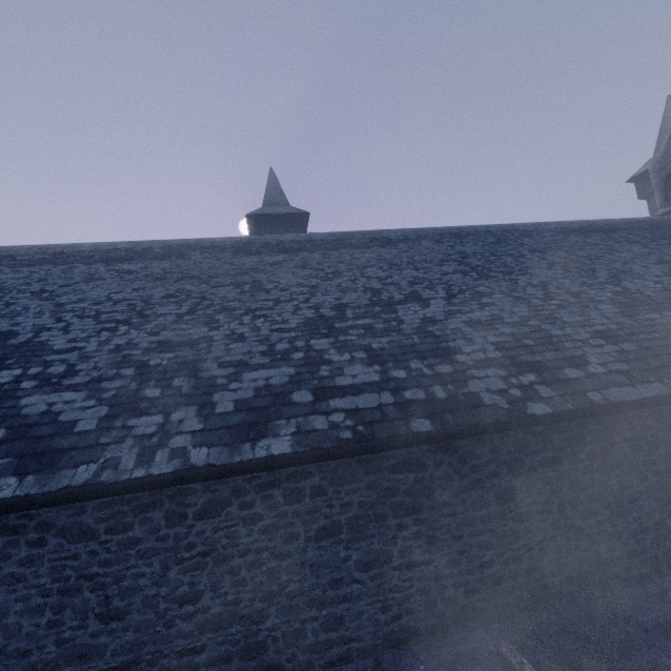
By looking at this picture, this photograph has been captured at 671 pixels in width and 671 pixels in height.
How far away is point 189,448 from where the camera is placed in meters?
4.73

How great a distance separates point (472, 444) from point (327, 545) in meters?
2.66

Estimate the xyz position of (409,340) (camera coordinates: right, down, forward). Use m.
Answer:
(1.53, 0.10, 6.95)

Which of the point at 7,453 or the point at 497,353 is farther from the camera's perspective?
the point at 497,353

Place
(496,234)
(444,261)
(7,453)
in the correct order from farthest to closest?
(496,234), (444,261), (7,453)

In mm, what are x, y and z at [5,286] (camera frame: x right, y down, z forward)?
(-8546, -1270, 8729)

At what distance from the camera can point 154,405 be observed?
17.7ft

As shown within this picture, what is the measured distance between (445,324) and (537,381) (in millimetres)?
2139

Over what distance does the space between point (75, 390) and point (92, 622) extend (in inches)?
129

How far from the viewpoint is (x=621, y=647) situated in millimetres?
4359

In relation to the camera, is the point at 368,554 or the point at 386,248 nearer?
the point at 368,554

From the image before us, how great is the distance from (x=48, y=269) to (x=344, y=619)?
11.4 m

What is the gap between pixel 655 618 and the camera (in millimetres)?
4382

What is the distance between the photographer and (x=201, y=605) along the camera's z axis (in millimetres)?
4412

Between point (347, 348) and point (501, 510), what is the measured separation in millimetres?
3699

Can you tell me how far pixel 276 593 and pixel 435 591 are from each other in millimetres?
2311

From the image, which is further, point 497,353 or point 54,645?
point 497,353

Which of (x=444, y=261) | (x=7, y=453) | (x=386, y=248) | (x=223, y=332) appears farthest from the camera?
(x=386, y=248)

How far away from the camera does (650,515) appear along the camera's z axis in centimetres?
565

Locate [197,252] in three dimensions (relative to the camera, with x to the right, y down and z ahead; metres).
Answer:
(-4.55, -2.72, 11.08)

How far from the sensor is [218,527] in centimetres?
457

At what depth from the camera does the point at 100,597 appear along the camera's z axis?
13.9ft

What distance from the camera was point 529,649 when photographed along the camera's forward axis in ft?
14.5
